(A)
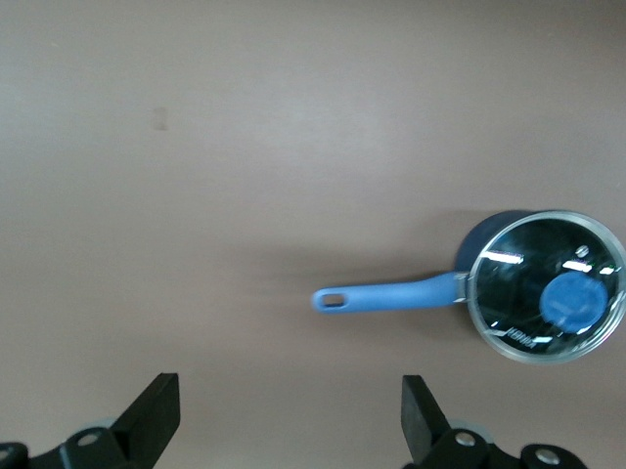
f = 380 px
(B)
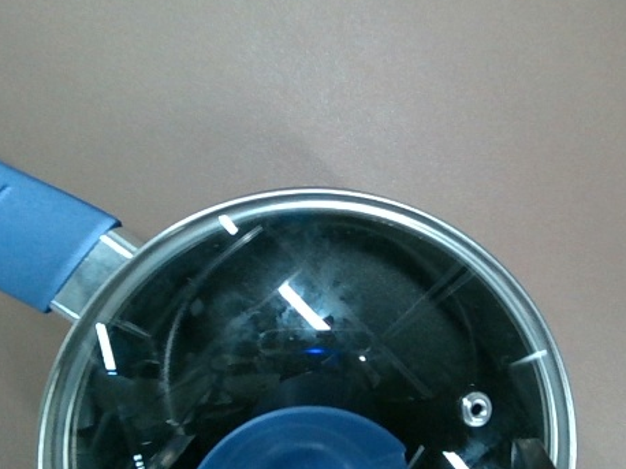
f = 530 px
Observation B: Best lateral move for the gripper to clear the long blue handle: right.
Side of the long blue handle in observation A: right.
